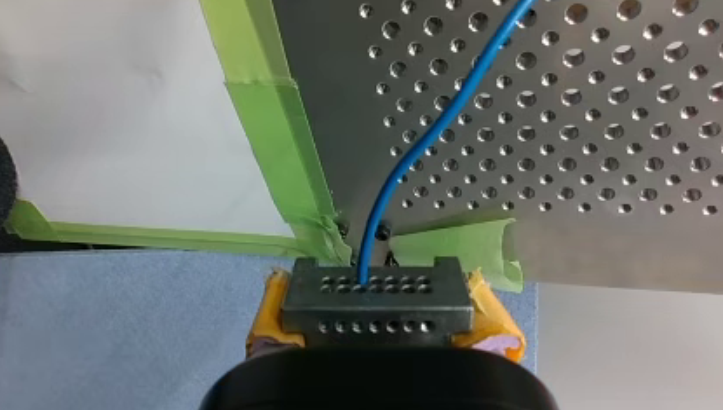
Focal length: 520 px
> What's the camera's distance to the blue mat seen at 126,335? Give it in meters.
around 0.507 metres
> Given the bench seen at 607,170 and point 682,355, return the one farther from the camera.
point 682,355
> Determine whether point 105,372 is located at a distance greater than 1.2 metres from the camera. (yes/no)
no
